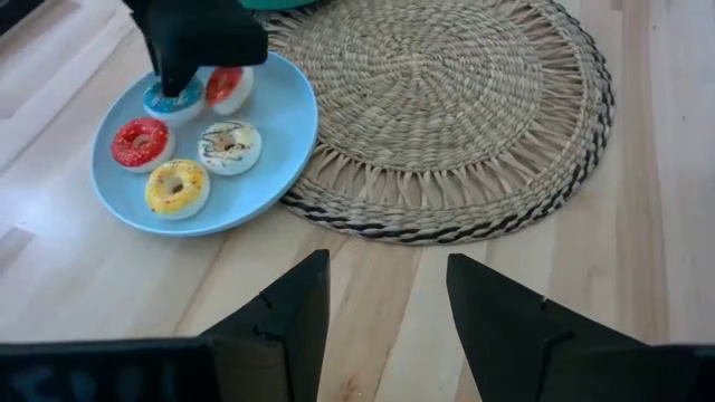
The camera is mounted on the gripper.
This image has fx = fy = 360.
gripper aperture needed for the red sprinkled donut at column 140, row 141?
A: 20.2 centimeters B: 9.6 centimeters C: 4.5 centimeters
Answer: C
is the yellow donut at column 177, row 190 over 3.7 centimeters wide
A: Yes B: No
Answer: A
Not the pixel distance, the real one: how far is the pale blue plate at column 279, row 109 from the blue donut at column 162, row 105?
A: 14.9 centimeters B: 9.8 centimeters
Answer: B
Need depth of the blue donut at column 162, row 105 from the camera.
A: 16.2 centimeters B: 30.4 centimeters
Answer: B
